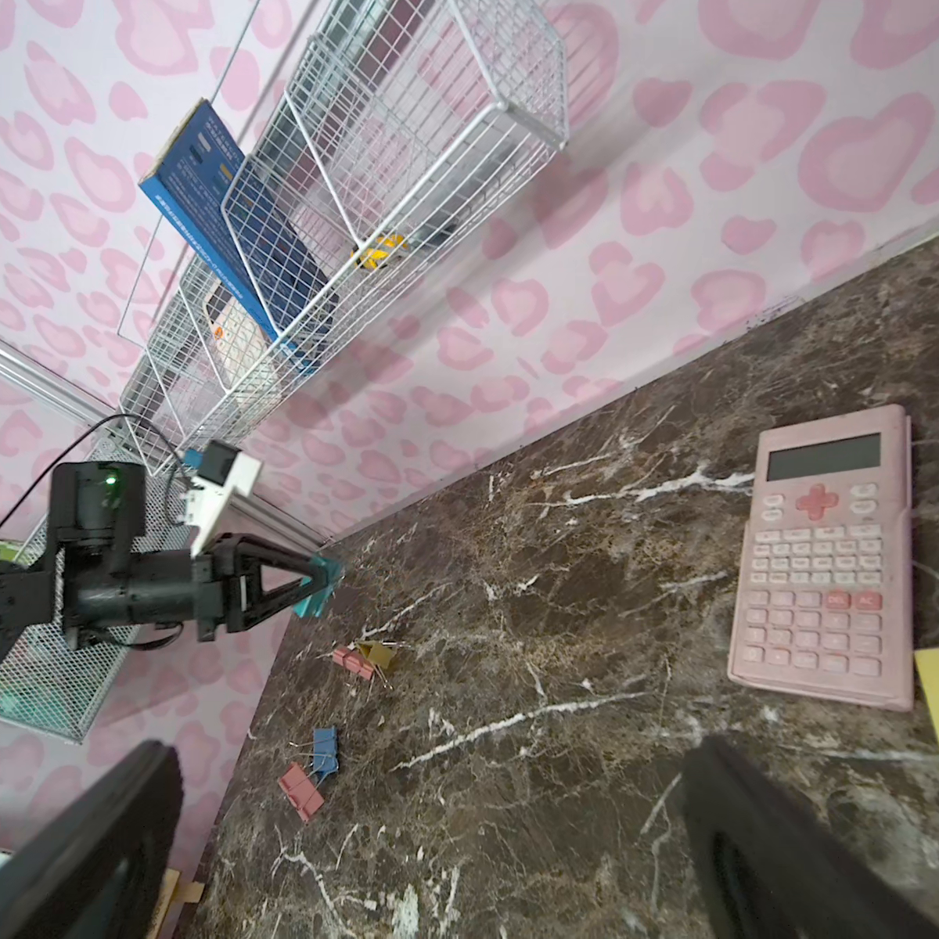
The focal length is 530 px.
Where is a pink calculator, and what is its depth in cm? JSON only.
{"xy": [822, 634], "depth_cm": 27.7}
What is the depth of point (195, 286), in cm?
56.1
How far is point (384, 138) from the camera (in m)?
0.435
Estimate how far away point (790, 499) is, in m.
0.327
